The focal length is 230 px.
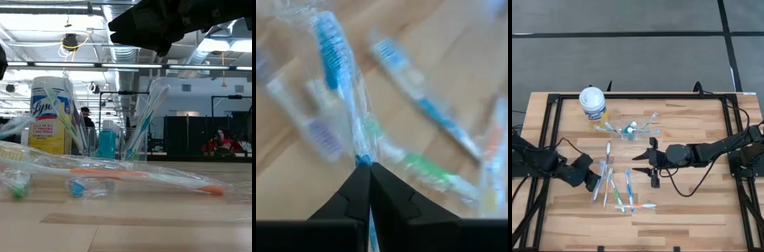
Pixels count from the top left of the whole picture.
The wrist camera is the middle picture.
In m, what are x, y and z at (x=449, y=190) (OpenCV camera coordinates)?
(0.062, 0.061, 0.223)

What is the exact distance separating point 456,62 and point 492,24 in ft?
0.46

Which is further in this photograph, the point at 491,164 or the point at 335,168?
the point at 491,164

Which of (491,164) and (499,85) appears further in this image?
(499,85)

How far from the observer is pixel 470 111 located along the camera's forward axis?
0.28 m

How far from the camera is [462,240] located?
38 mm

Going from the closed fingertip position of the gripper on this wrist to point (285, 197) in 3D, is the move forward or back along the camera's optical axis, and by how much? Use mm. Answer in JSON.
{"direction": "forward", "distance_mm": 21}

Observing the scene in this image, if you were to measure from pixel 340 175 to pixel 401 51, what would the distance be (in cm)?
13.5

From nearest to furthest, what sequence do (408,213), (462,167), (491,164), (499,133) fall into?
(408,213) < (462,167) < (491,164) < (499,133)

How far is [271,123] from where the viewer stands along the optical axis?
0.14 metres

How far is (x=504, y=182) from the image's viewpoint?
0.936ft

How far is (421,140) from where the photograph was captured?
21.6cm

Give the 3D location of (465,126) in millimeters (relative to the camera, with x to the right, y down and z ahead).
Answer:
(90, 1, 263)

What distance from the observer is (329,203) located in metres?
0.06

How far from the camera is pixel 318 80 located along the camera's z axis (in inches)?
6.33

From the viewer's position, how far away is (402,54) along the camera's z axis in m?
0.23

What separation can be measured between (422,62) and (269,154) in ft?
0.58

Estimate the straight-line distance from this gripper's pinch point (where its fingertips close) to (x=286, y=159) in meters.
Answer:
0.06

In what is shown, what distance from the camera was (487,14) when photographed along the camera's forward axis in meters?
0.36

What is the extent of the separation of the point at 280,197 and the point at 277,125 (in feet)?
0.15

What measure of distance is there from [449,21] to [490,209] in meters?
0.22

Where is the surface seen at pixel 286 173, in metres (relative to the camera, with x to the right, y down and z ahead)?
(-0.059, 0.030, 0.134)

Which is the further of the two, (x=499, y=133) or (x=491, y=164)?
(x=499, y=133)

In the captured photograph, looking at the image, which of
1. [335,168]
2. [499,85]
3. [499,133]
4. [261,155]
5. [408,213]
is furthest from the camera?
[499,85]

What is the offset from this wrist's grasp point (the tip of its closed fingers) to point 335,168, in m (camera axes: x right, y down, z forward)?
(-0.027, 0.010, 0.046)

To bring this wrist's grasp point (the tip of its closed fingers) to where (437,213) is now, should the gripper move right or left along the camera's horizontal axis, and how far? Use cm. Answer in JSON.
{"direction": "right", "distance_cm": 2.0}

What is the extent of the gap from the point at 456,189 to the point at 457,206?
0.61 inches
